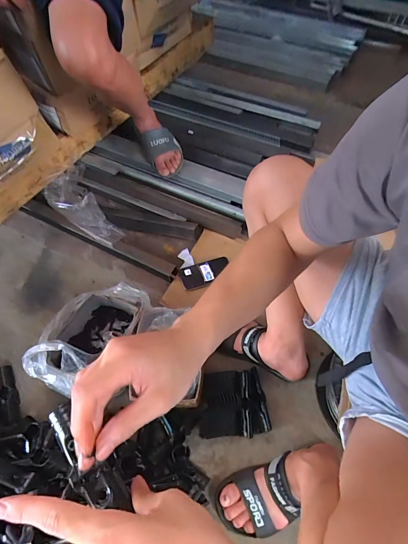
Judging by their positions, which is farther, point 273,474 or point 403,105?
point 273,474

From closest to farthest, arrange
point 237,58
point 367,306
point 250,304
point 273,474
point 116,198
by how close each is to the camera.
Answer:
point 250,304 → point 367,306 → point 273,474 → point 116,198 → point 237,58

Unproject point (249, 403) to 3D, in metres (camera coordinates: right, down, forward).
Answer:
(0.100, 0.289, 0.699)

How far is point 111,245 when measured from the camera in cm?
90.4

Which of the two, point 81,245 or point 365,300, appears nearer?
point 365,300

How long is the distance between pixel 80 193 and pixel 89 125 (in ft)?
0.713

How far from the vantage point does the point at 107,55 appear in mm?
609

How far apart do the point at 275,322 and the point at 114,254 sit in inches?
19.99

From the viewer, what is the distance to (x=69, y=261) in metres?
0.948

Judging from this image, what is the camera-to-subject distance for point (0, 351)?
0.805 metres

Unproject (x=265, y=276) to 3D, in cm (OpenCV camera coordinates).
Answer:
(7.5, 0.6, 39.0)

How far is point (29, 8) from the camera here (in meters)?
0.655

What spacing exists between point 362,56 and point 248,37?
55.9cm

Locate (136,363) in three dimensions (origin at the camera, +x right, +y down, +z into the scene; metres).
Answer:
(-0.056, 0.077, 0.266)

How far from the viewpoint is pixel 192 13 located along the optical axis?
1.071 metres

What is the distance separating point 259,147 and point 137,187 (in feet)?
1.420

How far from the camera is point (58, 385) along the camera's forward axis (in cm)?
65.1

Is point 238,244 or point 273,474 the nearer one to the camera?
point 273,474

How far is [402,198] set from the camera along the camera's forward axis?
282 millimetres

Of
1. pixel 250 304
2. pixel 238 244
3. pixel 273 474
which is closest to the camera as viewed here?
pixel 250 304

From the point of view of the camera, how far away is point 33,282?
2.975 feet

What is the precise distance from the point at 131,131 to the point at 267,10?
1.043 metres

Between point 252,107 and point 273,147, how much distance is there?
23.6 cm
